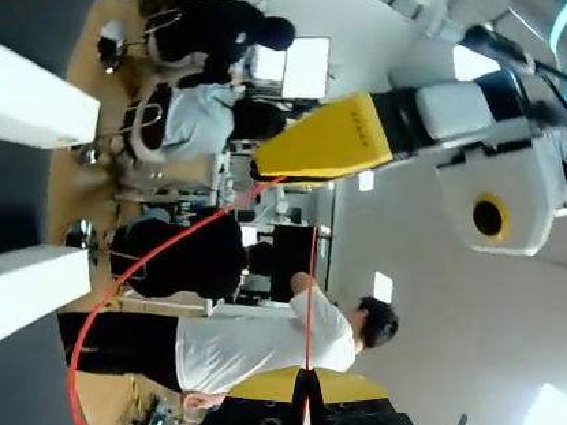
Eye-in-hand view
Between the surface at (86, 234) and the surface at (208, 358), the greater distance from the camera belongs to the surface at (86, 234).
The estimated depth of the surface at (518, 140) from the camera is 0.10 m.
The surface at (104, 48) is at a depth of 1.32 m.
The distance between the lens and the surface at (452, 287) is 2.03 m.
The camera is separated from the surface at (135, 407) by 1.81 m.
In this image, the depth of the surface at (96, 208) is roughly 1.57 m.
